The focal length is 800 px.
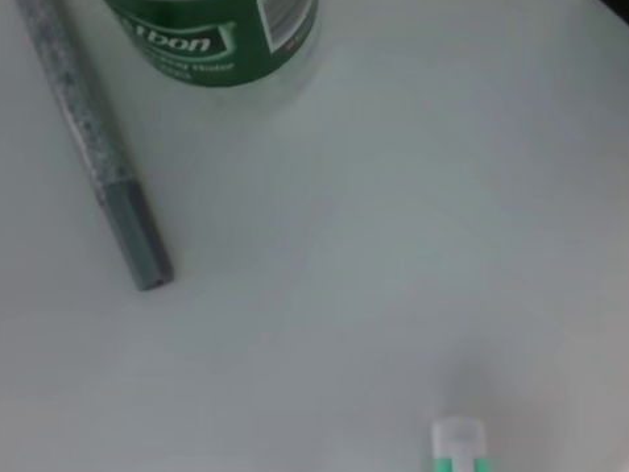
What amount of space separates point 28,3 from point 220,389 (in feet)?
0.439

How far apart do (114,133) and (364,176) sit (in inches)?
3.08

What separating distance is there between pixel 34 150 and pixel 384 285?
117mm

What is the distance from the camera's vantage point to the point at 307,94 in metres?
0.253

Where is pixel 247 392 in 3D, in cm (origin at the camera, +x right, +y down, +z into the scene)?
(-2.0, 4.7, 23.9)

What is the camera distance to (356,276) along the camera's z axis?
0.243 metres

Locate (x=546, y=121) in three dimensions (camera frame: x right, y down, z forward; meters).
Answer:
(0.072, -0.036, 0.248)

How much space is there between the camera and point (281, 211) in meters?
0.247

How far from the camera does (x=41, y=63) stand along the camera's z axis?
25.2 centimetres

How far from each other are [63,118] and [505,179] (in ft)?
0.448

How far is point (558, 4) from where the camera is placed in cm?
25.4

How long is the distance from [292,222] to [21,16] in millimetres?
109

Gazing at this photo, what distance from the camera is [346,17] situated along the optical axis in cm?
25.7

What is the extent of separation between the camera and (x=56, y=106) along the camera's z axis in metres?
0.257

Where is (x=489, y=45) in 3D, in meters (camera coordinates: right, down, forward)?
(0.055, -0.060, 0.253)

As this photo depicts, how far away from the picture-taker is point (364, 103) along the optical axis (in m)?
0.252

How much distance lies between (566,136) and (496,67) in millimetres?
31

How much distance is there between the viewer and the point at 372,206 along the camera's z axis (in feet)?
0.808
